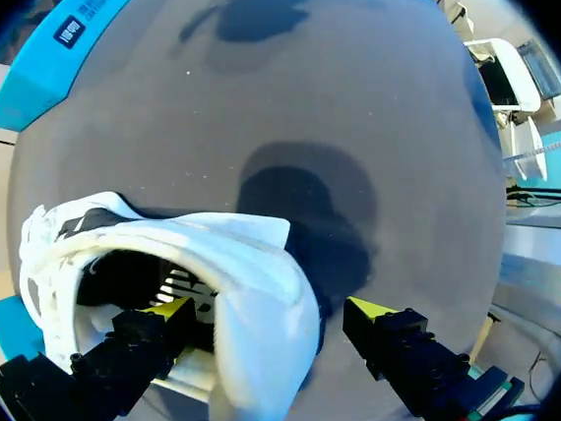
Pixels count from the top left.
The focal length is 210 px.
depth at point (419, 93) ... 15.4 centimeters
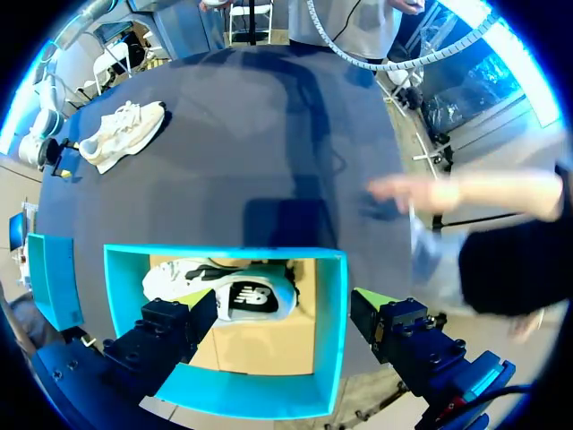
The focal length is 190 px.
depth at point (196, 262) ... 29.9 centimeters
